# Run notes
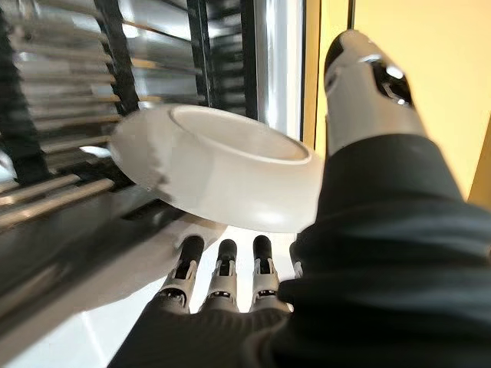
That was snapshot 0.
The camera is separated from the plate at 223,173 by 0.131 meters.
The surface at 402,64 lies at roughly 0.336 meters from the camera.
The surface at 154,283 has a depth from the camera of 0.130 meters.
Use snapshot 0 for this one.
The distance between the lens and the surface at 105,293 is 0.106 meters.
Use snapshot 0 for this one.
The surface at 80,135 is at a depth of 0.170 meters.
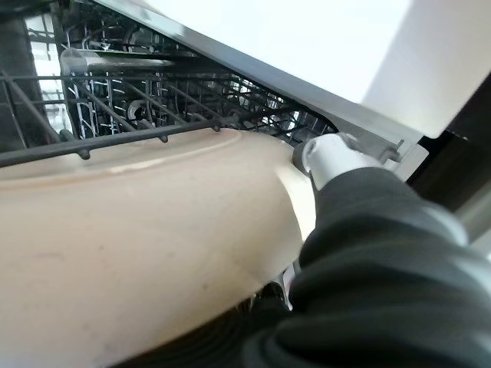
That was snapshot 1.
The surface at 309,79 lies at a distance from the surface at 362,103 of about 0.026 meters.
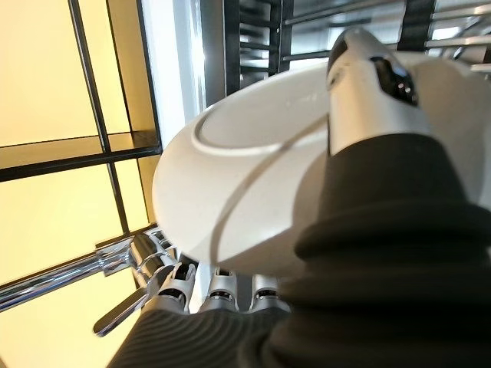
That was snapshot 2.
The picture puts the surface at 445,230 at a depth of 0.046 meters.
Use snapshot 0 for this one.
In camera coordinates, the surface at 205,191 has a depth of 0.128 meters.
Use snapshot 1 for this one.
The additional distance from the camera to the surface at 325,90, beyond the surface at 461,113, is 0.025 meters.
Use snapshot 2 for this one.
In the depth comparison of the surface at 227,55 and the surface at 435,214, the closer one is the surface at 435,214.
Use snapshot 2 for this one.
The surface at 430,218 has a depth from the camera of 0.046 meters.
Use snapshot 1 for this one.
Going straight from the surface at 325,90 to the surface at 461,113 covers 0.047 meters.
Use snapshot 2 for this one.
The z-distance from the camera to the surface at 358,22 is 0.193 meters.
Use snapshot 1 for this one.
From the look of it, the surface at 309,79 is 0.105 meters from the camera.
